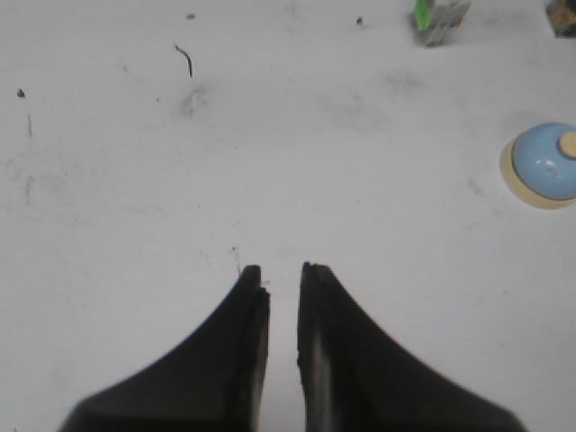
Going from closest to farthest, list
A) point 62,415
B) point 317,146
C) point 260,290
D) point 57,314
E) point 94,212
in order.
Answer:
1. point 260,290
2. point 62,415
3. point 57,314
4. point 94,212
5. point 317,146

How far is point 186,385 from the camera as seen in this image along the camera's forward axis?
0.064 m

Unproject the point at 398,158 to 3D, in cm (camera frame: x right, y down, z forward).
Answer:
(8.5, -2.9, 34.2)

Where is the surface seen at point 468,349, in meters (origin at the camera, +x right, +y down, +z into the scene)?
(0.116, 0.099, 0.286)

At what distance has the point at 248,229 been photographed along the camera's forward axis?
0.308 metres

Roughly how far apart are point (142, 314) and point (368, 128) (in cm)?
21.4

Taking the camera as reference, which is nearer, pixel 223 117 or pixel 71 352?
pixel 71 352

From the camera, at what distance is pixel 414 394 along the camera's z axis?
2.53 inches

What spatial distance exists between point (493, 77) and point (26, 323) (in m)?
0.397

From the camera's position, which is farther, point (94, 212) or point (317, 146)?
point (317, 146)

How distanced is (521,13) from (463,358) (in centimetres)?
32.2

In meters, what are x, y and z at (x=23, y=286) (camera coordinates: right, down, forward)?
(-0.167, 0.057, 0.280)

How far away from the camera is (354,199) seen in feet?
1.065

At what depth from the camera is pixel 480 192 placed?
335 millimetres

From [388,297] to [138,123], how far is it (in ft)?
0.726

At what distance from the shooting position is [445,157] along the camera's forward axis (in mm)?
346

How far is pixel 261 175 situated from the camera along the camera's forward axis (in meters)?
0.326

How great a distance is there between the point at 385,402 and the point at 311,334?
1.68 inches

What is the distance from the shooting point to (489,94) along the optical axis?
375 millimetres

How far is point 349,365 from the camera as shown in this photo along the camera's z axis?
7.2cm

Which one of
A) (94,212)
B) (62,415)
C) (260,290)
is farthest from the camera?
(94,212)

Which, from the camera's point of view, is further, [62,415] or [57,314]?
[57,314]

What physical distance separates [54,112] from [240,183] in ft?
0.492
